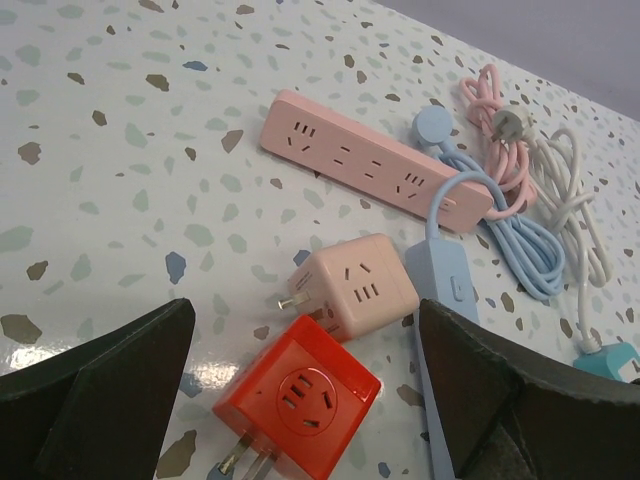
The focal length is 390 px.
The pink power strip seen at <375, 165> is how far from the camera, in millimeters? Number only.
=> 314
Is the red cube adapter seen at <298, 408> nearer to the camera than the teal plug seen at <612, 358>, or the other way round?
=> red cube adapter
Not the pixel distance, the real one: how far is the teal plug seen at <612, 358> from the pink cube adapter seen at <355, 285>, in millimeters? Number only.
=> 261
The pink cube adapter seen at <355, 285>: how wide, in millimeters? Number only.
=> 75
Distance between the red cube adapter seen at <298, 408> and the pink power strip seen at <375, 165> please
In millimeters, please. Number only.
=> 198
